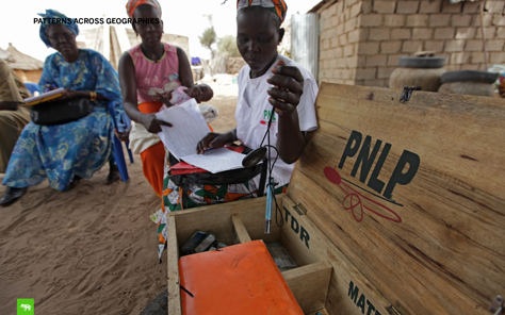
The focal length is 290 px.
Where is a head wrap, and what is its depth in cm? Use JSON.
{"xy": [50, 21], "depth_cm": 159.7}
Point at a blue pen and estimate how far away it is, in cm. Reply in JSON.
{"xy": [269, 204], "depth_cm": 78.6}
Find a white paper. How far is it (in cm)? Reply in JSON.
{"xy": [191, 137], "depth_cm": 114.1}
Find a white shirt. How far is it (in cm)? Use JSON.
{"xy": [262, 111], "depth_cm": 99.8}
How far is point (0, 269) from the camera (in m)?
1.218
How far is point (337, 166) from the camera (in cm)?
73.7
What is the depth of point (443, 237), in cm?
54.4
